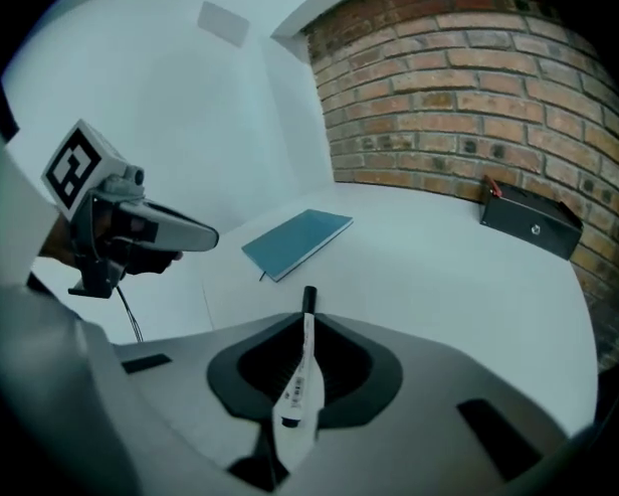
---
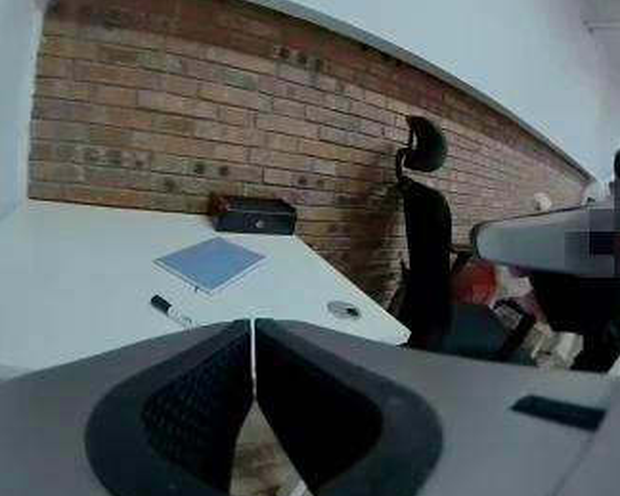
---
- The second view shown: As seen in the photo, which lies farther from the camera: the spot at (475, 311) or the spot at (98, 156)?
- The spot at (475, 311).
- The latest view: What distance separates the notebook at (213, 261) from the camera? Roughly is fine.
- Approx. 61 cm.
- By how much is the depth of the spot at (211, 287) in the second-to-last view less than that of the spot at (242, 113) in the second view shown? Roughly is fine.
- 55 cm.
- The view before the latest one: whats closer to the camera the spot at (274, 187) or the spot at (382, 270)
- The spot at (382, 270).
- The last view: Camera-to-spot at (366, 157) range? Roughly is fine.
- Approx. 112 cm.
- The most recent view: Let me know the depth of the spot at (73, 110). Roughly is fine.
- Approx. 55 cm.
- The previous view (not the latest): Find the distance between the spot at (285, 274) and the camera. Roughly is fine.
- Approx. 24 cm.
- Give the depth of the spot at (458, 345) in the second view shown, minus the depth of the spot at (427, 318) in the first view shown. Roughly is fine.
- 93 cm.
